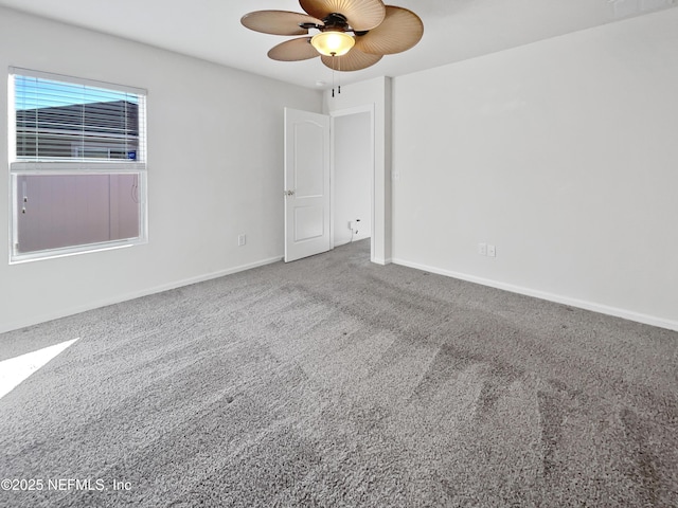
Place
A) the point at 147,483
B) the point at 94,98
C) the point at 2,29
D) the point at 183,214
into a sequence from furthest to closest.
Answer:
1. the point at 183,214
2. the point at 94,98
3. the point at 2,29
4. the point at 147,483

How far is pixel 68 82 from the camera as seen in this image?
296cm

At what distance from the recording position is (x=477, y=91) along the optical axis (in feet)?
12.3

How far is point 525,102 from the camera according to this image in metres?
3.40

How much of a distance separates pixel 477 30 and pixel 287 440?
3332mm

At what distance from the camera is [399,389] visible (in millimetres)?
2051

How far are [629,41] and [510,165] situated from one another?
48.6 inches

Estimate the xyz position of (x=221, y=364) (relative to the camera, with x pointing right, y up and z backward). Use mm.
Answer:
(-759, -718, -2336)

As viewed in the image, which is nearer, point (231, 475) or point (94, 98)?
point (231, 475)

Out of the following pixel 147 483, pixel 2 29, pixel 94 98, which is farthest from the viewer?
pixel 94 98

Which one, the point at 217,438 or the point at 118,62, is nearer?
the point at 217,438

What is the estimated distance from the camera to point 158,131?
3.54 m

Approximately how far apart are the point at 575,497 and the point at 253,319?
237 centimetres

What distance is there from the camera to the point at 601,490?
1386mm

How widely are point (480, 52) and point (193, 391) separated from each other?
3841 mm

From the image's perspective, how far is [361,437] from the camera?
5.49 feet

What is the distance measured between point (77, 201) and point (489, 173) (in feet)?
13.1

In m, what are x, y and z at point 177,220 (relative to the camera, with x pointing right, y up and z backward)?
(-1.71, 0.35, -3.81)

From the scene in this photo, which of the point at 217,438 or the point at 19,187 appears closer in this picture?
the point at 217,438

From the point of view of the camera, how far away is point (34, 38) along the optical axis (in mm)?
2771

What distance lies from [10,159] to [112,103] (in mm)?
937

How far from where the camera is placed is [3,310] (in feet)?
9.14

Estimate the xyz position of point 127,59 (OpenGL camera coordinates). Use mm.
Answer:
(-1920, 1766, -3273)
